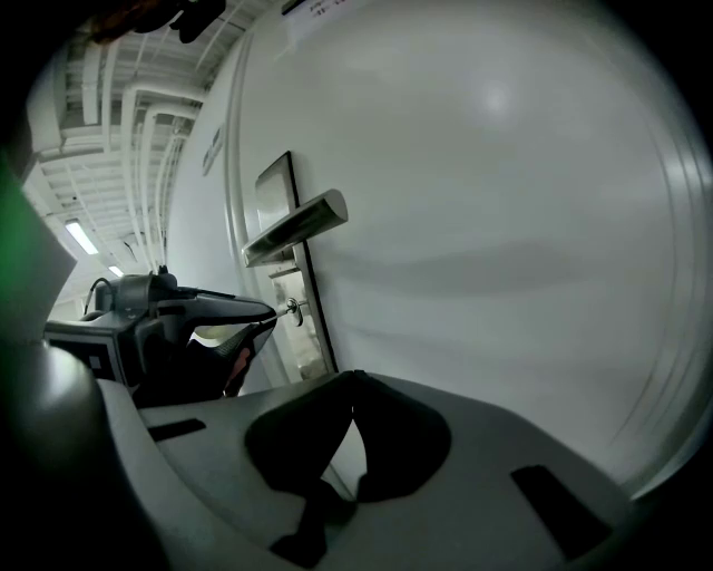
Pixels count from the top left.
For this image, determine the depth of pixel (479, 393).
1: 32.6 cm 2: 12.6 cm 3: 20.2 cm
2: 12.6 cm
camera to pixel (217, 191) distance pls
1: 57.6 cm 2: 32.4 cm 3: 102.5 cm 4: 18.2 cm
2: 32.4 cm
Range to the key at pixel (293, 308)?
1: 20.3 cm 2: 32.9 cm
1: 20.3 cm
